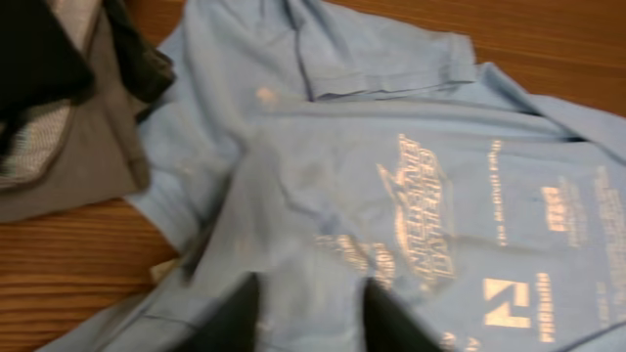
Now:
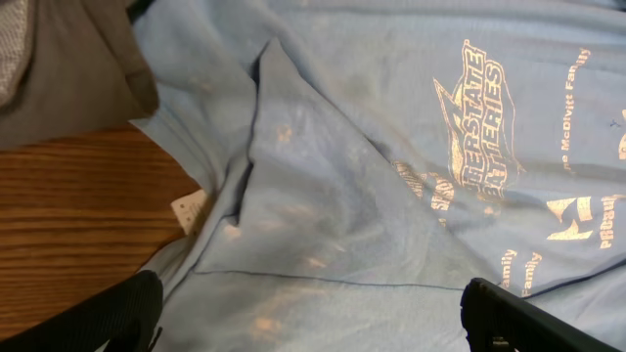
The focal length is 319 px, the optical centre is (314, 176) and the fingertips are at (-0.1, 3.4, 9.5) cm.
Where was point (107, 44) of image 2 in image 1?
[117, 140]
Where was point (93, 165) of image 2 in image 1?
[89, 236]
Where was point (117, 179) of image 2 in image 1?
[108, 247]
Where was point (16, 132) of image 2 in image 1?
[33, 203]
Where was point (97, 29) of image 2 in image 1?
[112, 130]
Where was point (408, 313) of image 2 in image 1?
out of view
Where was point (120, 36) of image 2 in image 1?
[128, 135]
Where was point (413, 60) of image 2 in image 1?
[358, 149]
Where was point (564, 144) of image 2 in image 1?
[497, 215]
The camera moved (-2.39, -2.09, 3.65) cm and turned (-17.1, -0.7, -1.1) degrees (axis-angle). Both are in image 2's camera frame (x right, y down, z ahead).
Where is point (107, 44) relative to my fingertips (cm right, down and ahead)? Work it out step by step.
Match in image 1: (117, 140)
Lens distortion: small, but the point shifts too little to triangulate reliably
Estimated depth ≈ 13.4 cm
Right of the camera = (x − centre x) × depth ÷ focal length = (107 − 314) × 13.4 ÷ 319 = -8.7 cm
Down from the camera = (y − centre y) × depth ÷ focal length = (44 − 176) × 13.4 ÷ 319 = -5.5 cm
From the fingertips = (right, down, depth) − fingertips = (-8.7, -5.5, 13.4) − (-0.1, 3.4, 9.5) = (-8.6, -8.9, 3.9) cm
Between the fingers? no
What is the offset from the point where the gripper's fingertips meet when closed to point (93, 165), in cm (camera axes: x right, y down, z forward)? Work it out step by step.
Match in image 1: (89, 236)
Lens distortion: small
Without the rotation = (89, 236) rotated by (17.1, 0.7, 1.1) degrees = (97, 136)
Parallax in y = 136 − 165 = -29 px
Pixels from centre = 136 − 176 = -40 px
Depth = (focal length × move down − pixels from centre × move ahead) ÷ parallax = (319 × (-2.09) − (-40) × 3.65) ÷ (-29) = (-666.71 − (-146)) ÷ (-29) = -520.71 ÷ (-29) = 18.0 cm
Right of the camera = (x − centre x) × depth ÷ focal length = (93 − 314) × 18.0 ÷ 319 = -12.5 cm
Down from the camera = (y − centre y) × depth ÷ focal length = (165 − 176) × 18.0 ÷ 319 = -0.6 cm
From the fingertips = (right, down, depth) − fingertips = (-12.5, -0.6, 18.0) − (-0.1, 3.4, 9.5) = (-12.4, -4.0, 8.5) cm
Between the fingers? no
